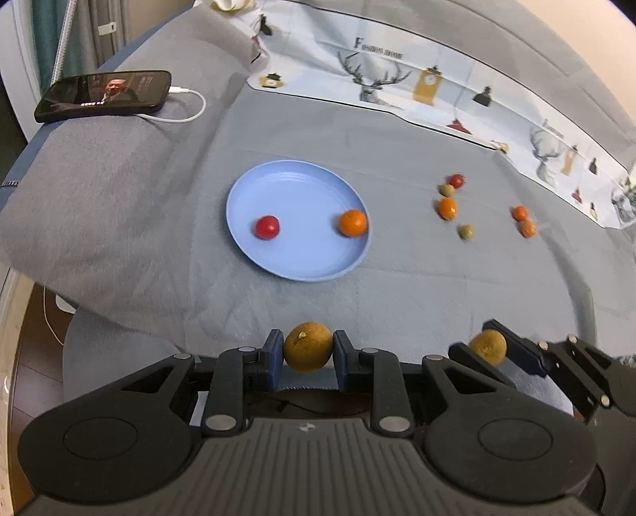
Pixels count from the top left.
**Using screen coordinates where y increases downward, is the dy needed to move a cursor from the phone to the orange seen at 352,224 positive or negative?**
positive

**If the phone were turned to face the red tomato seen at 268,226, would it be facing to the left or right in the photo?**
right

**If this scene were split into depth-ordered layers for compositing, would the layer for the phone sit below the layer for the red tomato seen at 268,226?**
no

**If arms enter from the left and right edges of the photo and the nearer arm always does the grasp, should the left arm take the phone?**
yes

